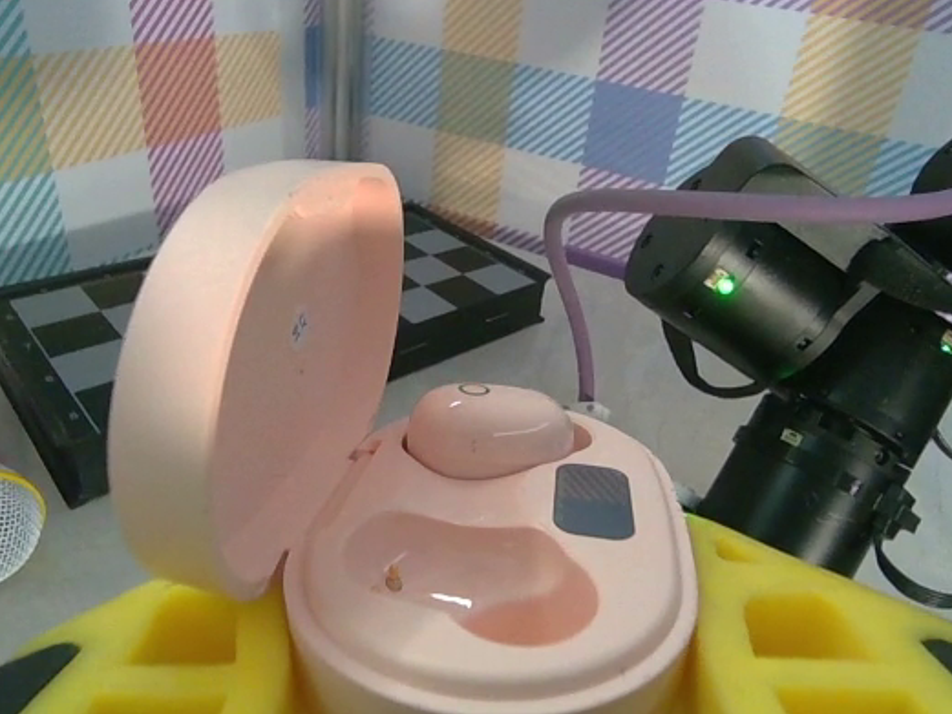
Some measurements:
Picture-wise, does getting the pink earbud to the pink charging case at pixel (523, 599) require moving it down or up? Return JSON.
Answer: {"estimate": "down"}
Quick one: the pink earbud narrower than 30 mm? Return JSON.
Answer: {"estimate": true}
